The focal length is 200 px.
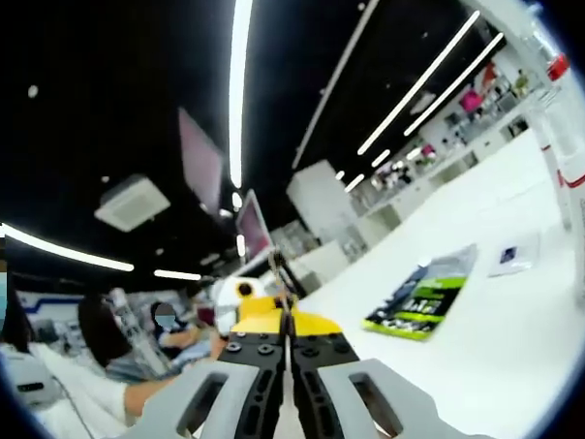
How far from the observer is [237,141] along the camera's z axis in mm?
2558

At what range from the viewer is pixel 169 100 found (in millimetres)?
1538

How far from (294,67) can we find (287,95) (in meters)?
0.48

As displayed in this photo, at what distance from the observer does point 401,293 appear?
242 millimetres

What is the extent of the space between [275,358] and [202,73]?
7.415ft

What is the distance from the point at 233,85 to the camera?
167.4 centimetres

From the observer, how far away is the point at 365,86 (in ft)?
9.45

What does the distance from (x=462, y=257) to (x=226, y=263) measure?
17.338 ft

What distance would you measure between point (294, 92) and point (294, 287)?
265.0cm

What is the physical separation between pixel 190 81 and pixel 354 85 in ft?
8.36

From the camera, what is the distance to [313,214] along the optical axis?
4.14 meters

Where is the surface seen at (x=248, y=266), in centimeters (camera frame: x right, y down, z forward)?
(-15.2, 16.4, 68.4)

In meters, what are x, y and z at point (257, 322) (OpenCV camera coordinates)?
(-0.017, 0.051, 0.091)

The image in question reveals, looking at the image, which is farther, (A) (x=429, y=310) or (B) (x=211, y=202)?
(B) (x=211, y=202)

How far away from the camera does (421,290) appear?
209 mm

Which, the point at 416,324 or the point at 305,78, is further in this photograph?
the point at 305,78

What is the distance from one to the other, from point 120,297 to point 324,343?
5.67m

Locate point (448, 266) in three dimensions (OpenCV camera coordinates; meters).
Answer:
(0.209, 0.061, 0.211)

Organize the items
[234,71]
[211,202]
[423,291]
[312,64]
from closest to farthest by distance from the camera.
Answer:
[423,291]
[211,202]
[234,71]
[312,64]

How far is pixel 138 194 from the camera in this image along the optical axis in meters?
2.06

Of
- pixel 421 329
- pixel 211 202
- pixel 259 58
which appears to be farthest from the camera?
pixel 259 58

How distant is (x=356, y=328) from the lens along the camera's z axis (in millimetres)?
238
